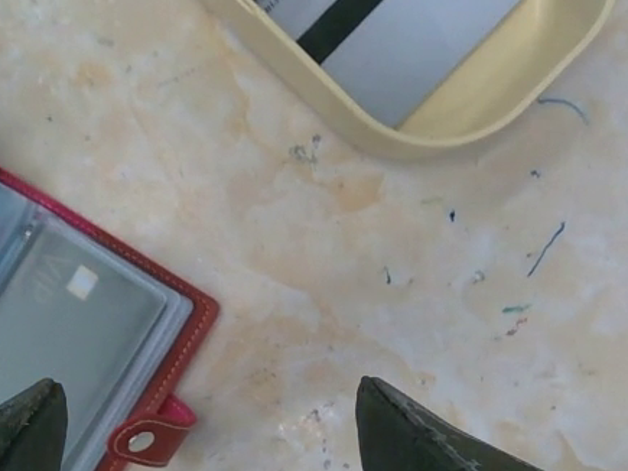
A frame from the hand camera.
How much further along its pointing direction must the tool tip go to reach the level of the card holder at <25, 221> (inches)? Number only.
3.7
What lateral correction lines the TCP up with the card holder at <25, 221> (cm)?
left by 7.2
